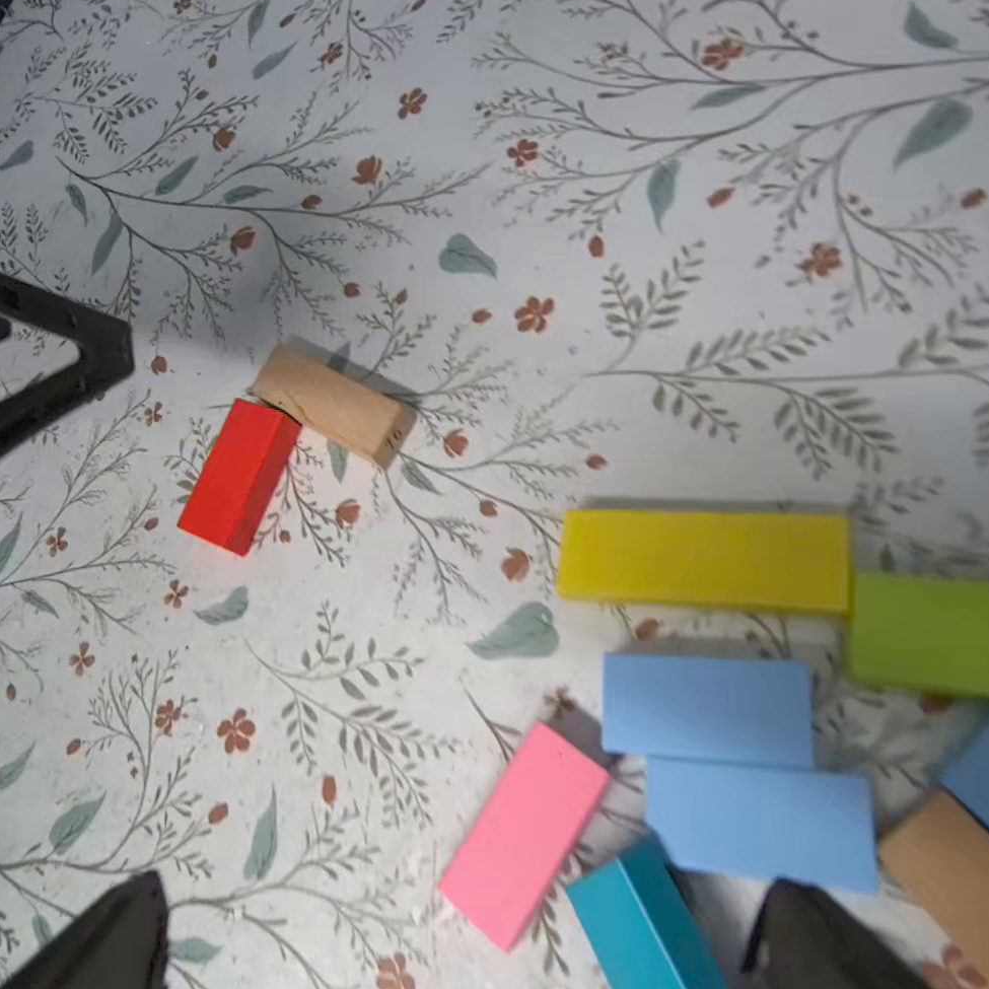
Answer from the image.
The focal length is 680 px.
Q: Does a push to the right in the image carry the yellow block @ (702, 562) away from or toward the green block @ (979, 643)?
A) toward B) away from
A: A
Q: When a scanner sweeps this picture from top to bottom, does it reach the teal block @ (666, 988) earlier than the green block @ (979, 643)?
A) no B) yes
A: A
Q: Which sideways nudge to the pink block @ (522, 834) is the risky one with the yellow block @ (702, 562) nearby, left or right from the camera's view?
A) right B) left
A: A
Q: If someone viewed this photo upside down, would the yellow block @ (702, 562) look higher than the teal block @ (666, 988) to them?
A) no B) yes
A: A
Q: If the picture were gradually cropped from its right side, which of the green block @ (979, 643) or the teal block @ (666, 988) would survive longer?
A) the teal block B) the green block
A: A
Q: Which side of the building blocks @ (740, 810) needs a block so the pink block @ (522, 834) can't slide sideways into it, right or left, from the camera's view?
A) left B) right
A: A
